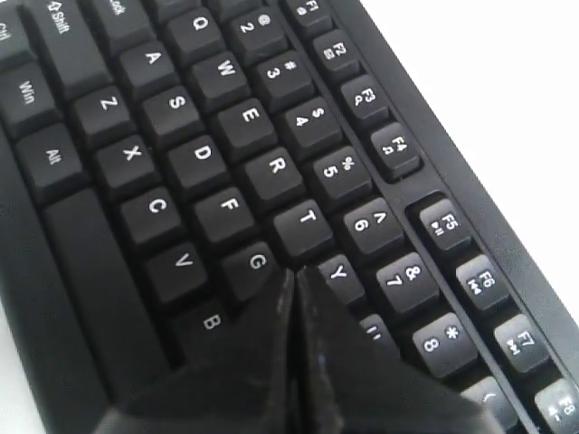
Let me check the distance from the surface at (145, 248) to the surface at (191, 51). Give it in cm. Roughly is fine.
6
Say the depth of the surface at (410, 236). Give it in cm. Roughly is fine.
13
how far is the surface at (211, 337) from the surface at (146, 264) in real life
Give it in cm. Roughly is fine.
3
Which of the surface at (191, 51) and the surface at (422, 356) is at the front, depth-wise?
surface at (422, 356)
